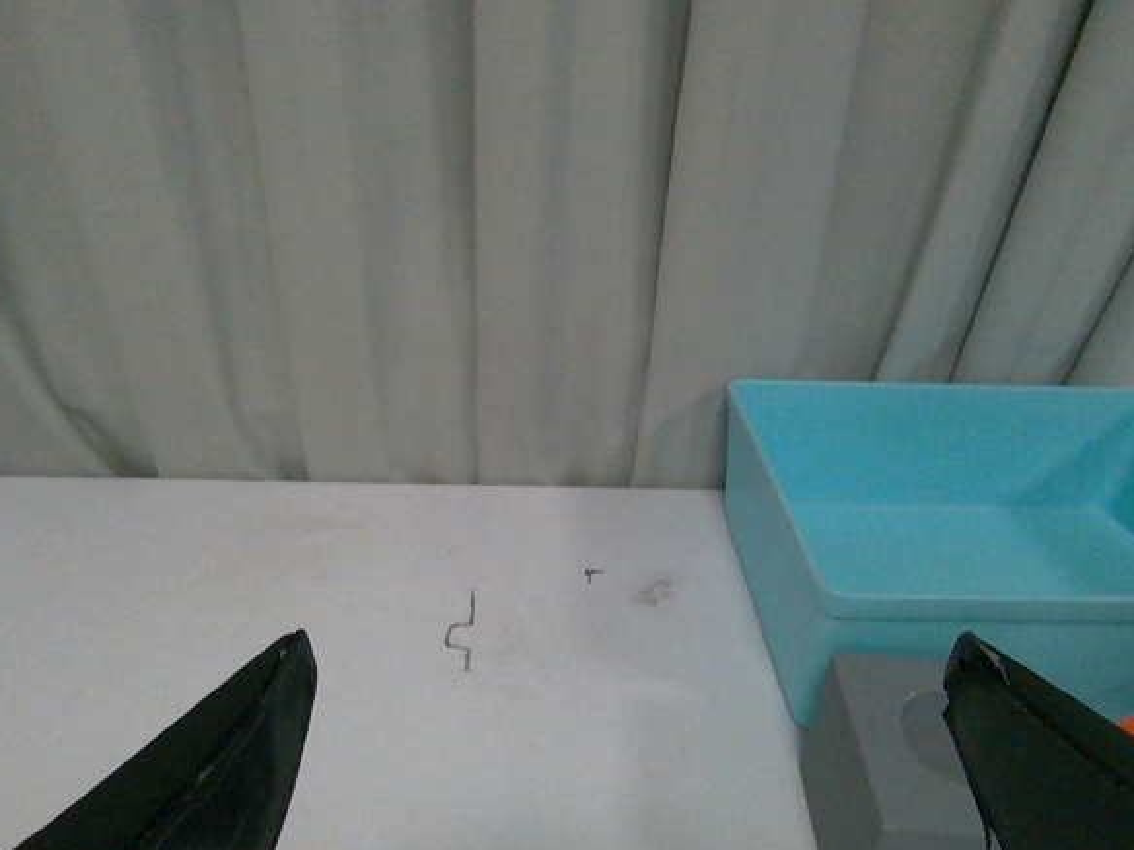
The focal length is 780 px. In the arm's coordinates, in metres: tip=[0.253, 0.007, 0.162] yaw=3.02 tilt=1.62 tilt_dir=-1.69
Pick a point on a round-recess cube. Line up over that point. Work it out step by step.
Round-recess cube: pixel (885, 817)
Going straight down, the gripper lands: below the picture
Gap right in the picture ≈ 0.120 m
Gap up in the picture ≈ 0.108 m
Picture right, in the arm's axes = (cos(yaw), sin(yaw)) = (cos(3.02), sin(3.02)) = (-0.993, 0.121)
Picture up, in the arm's axes = (-sin(yaw), cos(yaw)) = (-0.121, -0.993)
Move = gap right · picture right + gap up · picture up = 0.120 · (-0.993, 0.121) + 0.108 · (-0.121, -0.993) = (-0.132, -0.093) m
Target = tip + move = (0.253, 0.007) + (-0.132, -0.093) = (0.121, -0.086) m
Length of the move = √((-0.132)² + (-0.093)²) = 0.161 m
Lined up already (within 0.02 m)? 0.161 ≥ 0.02, so no
